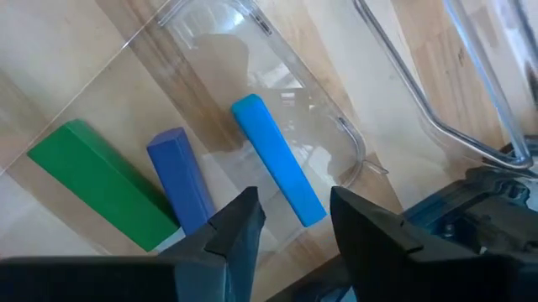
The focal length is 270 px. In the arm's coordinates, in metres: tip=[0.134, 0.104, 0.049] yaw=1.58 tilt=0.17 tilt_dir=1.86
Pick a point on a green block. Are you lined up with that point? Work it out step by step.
Green block: pixel (76, 155)
Going straight down, the gripper lands at: (285, 170)
Error right in the picture ≈ -0.098 m
Error up in the picture ≈ 0.011 m
Picture right, in the arm's axes = (cos(yaw), sin(yaw)) = (cos(1.58), sin(1.58)) = (-0.009, 1.000)
Picture up, in the arm's axes = (-sin(yaw), cos(yaw)) = (-1.000, -0.009)
Move = error right · picture right + error up · picture up = -0.098 · (-0.009, 1.000) + 0.011 · (-1.000, -0.009) = (-0.010, -0.098) m
Goal = tip + move = (0.134, 0.104) + (-0.010, -0.098) = (0.124, 0.006) m
Length of the move = √((-0.010)² + (-0.098)²) = 0.099 m
Lined up (within 0.02 m)? 0.099 ≥ 0.02, so no
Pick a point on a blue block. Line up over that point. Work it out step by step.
Blue block: pixel (255, 120)
Going straight down, the gripper lands at: (285, 170)
Error right in the picture ≈ -0.015 m
Error up in the picture ≈ 0.025 m
Picture right, in the arm's axes = (cos(yaw), sin(yaw)) = (cos(1.58), sin(1.58)) = (-0.009, 1.000)
Picture up, in the arm's axes = (-sin(yaw), cos(yaw)) = (-1.000, -0.009)
Move = error right · picture right + error up · picture up = -0.015 · (-0.009, 1.000) + 0.025 · (-1.000, -0.009) = (-0.025, -0.015) m
Goal = tip + move = (0.134, 0.104) + (-0.025, -0.015) = (0.109, 0.089) m
Length of the move = √((-0.025)² + (-0.015)²) = 0.029 m
Lined up already (within 0.02 m)? 0.029 ≥ 0.02, so no
